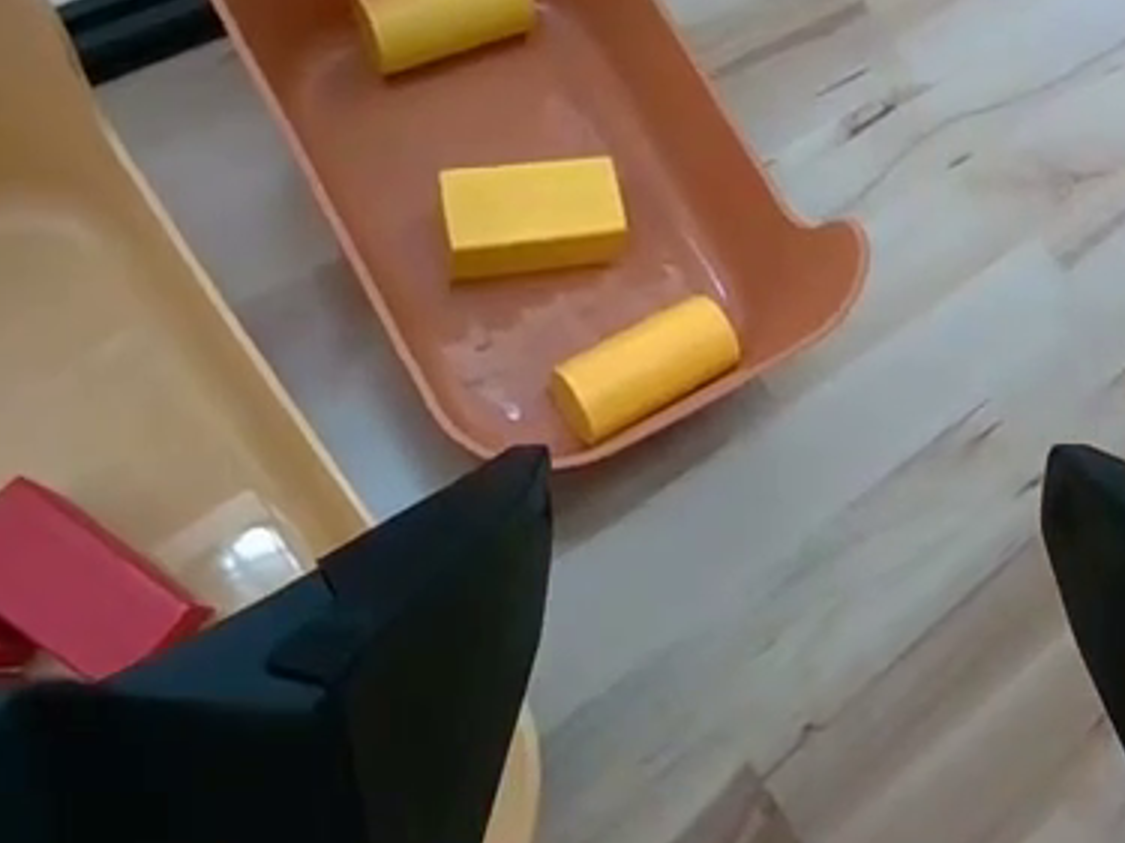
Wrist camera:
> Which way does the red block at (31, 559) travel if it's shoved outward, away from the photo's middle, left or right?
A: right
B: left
B
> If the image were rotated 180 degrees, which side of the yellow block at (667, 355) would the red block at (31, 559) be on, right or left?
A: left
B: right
B
